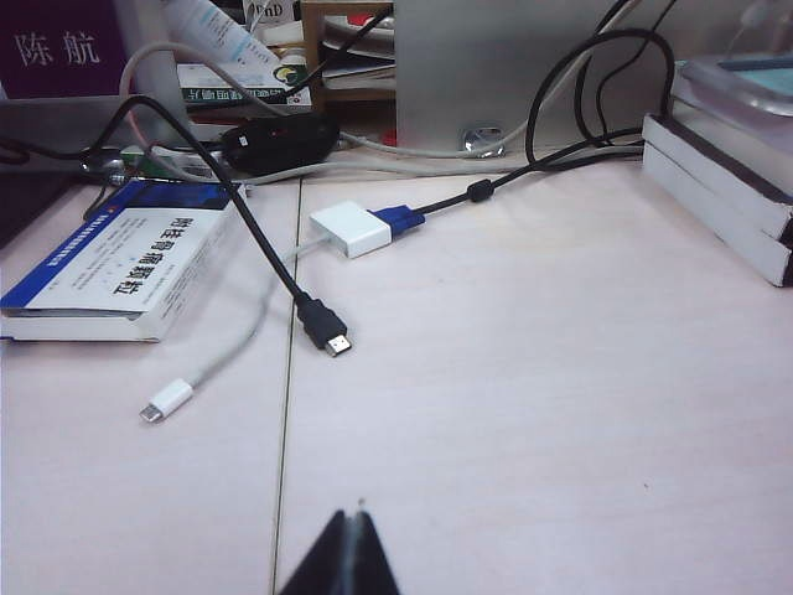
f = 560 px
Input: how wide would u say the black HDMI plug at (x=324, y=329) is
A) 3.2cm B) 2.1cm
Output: B
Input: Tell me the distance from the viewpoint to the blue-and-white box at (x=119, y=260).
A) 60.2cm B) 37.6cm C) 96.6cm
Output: B
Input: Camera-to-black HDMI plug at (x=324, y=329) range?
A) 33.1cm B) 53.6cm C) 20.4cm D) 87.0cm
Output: A
